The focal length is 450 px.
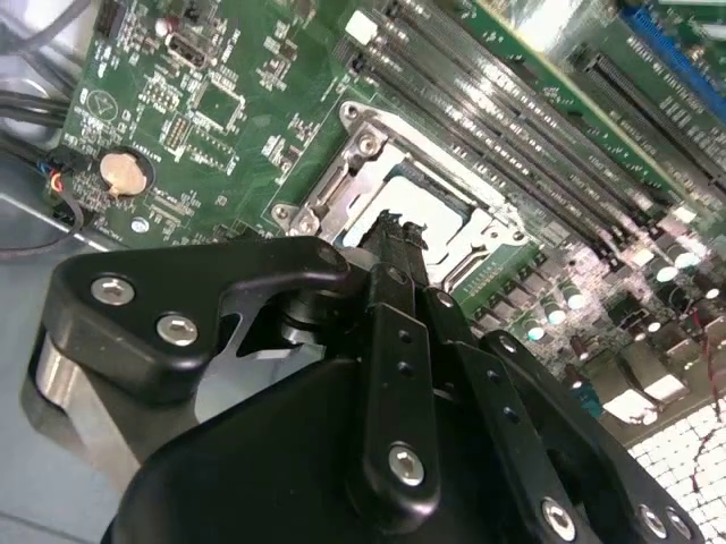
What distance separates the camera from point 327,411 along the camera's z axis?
2.92 inches

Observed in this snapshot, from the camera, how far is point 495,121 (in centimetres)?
17.7

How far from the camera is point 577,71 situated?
16.7 cm

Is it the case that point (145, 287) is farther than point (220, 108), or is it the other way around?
point (220, 108)

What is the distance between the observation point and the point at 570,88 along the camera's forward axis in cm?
14.1

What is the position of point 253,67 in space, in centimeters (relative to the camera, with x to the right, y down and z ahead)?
(-4.1, -7.8, 17.3)

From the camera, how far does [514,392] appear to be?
0.298 feet

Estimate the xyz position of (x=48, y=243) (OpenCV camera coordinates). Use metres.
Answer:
(-0.140, -0.012, 0.199)

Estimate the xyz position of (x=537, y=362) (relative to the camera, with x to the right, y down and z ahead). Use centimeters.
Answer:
(4.5, 2.3, 11.4)

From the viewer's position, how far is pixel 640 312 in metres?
0.214

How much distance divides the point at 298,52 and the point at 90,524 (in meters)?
0.175

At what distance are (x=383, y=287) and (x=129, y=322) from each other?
0.061 meters

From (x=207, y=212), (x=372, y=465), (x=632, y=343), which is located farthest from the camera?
(x=632, y=343)

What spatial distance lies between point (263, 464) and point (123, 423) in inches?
0.86

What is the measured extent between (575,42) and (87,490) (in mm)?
228

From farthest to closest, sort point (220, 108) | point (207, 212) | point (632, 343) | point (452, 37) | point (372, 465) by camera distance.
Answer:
point (632, 343) > point (207, 212) > point (220, 108) > point (452, 37) > point (372, 465)

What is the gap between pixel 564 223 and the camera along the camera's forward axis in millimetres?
200

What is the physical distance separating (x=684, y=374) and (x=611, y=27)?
6.66 inches

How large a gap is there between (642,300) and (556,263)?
5.5 cm

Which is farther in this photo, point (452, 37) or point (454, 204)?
point (454, 204)

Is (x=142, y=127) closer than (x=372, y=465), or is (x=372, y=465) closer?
(x=372, y=465)

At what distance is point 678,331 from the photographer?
22.2cm

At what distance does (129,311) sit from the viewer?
0.069 metres
